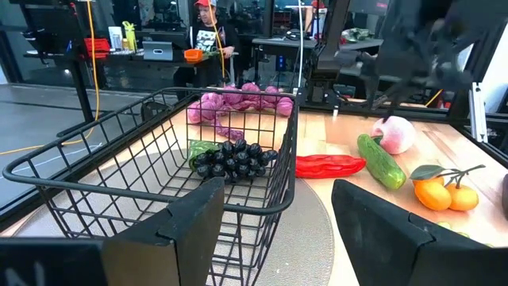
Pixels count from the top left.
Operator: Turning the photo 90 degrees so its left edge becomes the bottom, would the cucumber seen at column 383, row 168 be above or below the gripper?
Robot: above
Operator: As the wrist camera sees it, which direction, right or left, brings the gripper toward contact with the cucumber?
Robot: right
